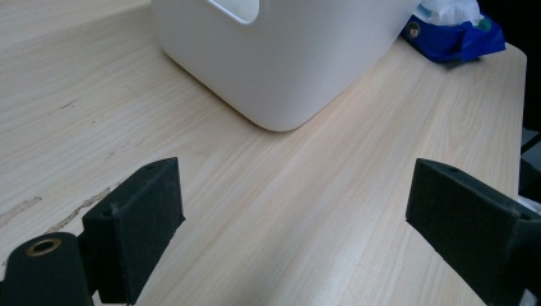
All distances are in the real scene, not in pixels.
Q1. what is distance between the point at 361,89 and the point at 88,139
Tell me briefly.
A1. Best guess: 26.2 centimetres.

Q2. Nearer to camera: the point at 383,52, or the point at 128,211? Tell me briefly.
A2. The point at 128,211.

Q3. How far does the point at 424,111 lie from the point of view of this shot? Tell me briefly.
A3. Maybe 30.7 centimetres.

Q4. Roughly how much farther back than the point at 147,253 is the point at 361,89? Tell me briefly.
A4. Roughly 23.1 centimetres.

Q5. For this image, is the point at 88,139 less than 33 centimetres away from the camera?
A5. yes

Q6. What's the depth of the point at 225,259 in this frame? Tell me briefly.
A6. Somewhere near 17.1 centimetres.

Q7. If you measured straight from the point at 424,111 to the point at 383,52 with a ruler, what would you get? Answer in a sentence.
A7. I'd say 9.2 centimetres.

